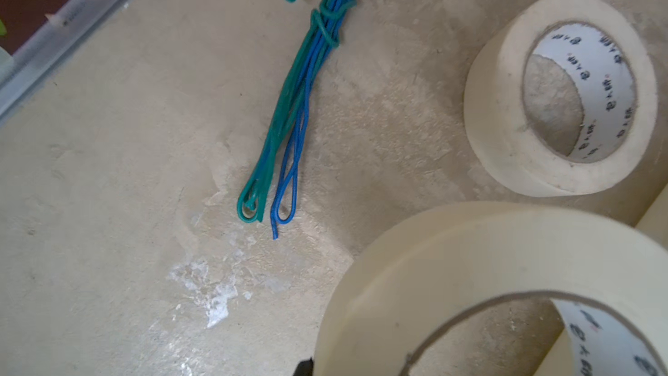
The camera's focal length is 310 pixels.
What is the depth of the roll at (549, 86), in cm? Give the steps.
Real size ≈ 11.3 cm
Opposite edges: (502, 30), (625, 177)
Size in the image = √((625 - 502)² + (177 - 30)²) = 192 px
Distance = focal length × real size / size in the image = 310 × 11.3 / 192 = 18.2 cm
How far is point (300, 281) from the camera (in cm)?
19.3
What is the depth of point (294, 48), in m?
0.196
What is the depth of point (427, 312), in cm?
7.2
